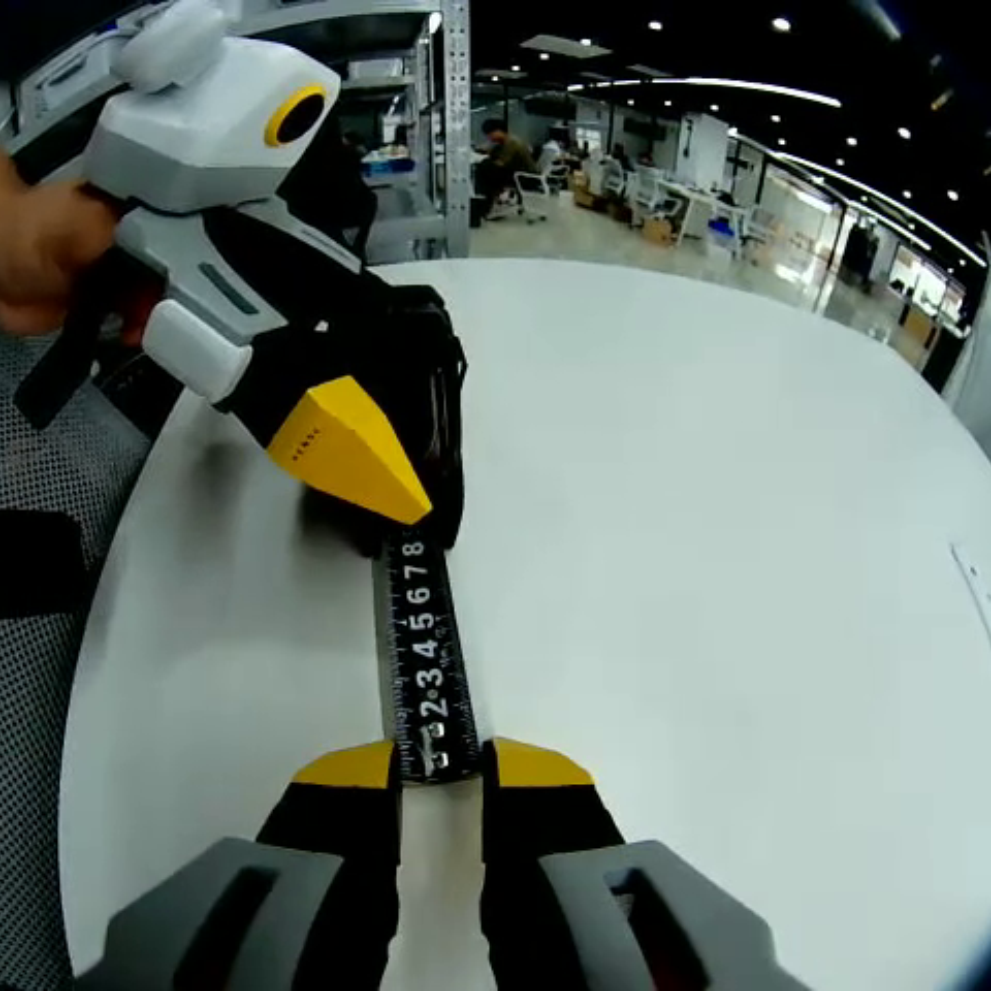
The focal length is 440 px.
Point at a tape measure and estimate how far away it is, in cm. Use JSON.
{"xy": [434, 733], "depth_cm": 10.9}
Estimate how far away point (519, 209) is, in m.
3.439
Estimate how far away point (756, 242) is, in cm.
309.2
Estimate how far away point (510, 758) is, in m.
0.093
